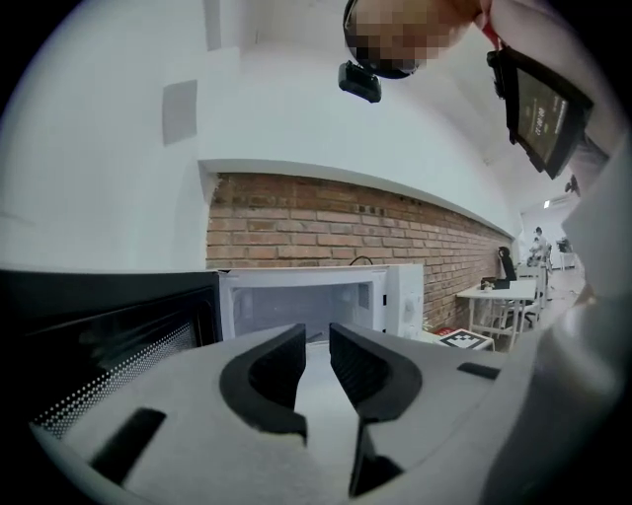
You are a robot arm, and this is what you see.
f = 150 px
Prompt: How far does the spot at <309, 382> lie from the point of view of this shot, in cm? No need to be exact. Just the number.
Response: 28

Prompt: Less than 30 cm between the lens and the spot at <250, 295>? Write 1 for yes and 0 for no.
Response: 0

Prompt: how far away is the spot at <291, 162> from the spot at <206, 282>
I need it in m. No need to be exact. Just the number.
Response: 0.52

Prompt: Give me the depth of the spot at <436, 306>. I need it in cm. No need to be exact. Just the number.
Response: 83

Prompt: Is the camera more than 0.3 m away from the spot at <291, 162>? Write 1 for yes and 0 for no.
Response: 1

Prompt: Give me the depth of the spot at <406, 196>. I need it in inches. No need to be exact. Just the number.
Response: 34

